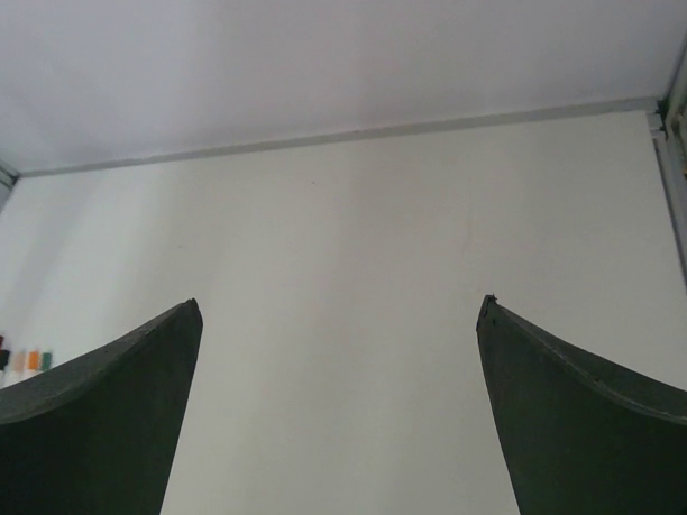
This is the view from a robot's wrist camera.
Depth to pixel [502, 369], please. 126mm.
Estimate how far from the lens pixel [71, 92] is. 767mm.
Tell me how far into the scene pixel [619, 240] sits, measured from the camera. 544mm.
